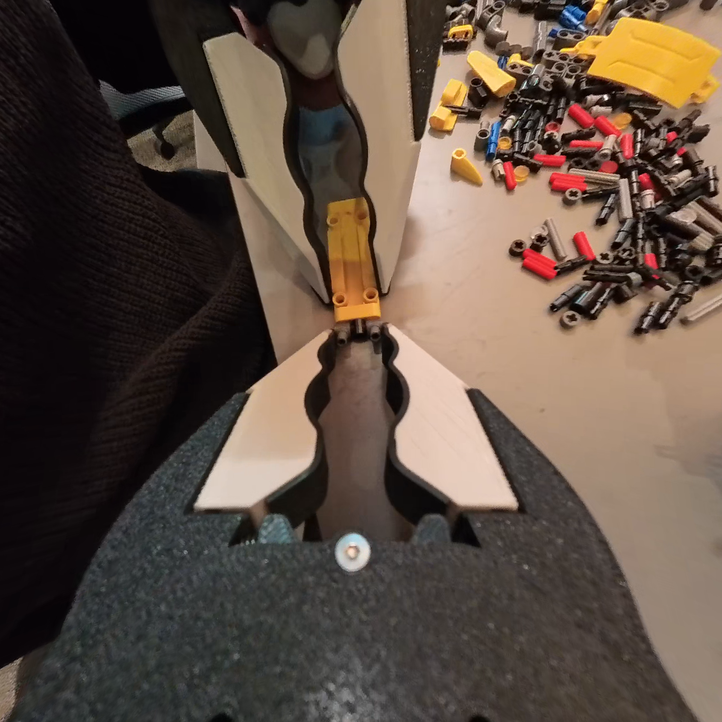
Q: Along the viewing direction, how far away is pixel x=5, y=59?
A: 13.0 centimeters
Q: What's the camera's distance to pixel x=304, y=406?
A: 8.9 centimeters
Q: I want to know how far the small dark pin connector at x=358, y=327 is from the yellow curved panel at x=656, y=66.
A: 20.5 centimeters
